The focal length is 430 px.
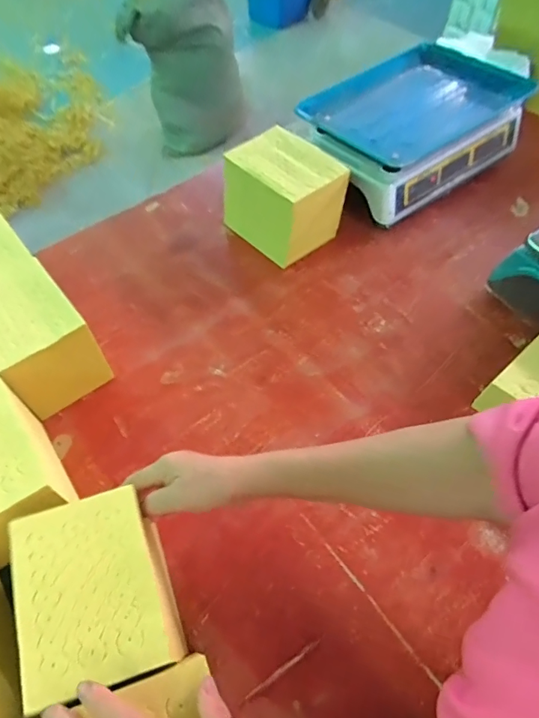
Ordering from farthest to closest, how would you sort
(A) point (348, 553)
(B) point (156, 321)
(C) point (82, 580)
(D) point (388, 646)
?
1. (B) point (156, 321)
2. (A) point (348, 553)
3. (D) point (388, 646)
4. (C) point (82, 580)

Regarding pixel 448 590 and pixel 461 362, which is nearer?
pixel 448 590

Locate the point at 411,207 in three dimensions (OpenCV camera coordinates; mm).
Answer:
(223, -232, 775)

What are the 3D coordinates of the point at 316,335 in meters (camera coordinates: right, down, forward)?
(0.065, -0.027, 0.652)

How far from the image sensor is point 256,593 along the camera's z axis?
1.408 ft

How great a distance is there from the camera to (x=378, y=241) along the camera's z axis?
767mm

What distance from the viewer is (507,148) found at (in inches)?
35.07

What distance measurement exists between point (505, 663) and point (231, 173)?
69.3cm

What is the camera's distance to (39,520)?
359mm

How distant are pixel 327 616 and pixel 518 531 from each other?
8.36 inches

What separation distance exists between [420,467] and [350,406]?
207 millimetres

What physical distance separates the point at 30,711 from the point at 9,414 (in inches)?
11.28

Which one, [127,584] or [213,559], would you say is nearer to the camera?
[127,584]

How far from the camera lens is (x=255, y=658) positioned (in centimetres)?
39.0

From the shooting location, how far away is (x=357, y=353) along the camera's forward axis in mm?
630

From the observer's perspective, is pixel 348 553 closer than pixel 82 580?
No

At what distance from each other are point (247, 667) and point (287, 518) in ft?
0.53

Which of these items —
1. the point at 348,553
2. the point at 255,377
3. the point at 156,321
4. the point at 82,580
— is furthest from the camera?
the point at 156,321

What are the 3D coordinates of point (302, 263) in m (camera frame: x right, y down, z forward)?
(0.048, -0.143, 0.737)

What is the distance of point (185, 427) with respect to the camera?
55.4 centimetres

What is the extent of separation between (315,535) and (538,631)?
260 mm

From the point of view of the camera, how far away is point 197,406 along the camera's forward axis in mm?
576

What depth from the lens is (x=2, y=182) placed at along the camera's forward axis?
2246mm
